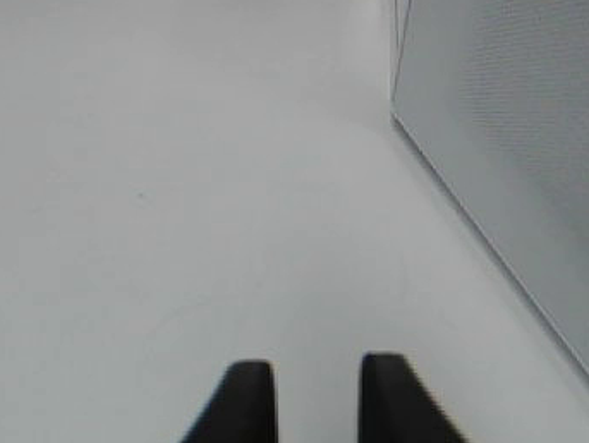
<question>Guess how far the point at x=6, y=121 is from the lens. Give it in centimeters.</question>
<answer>49.7 cm or so.</answer>
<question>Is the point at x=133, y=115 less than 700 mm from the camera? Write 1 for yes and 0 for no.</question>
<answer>1</answer>
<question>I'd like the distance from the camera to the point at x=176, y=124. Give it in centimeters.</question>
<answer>About 49.8 cm.</answer>
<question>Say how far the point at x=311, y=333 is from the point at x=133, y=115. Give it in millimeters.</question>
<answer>It comes to 176 mm.</answer>
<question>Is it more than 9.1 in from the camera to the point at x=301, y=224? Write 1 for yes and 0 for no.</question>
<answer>1</answer>
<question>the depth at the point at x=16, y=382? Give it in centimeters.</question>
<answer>About 40.4 cm from the camera.</answer>
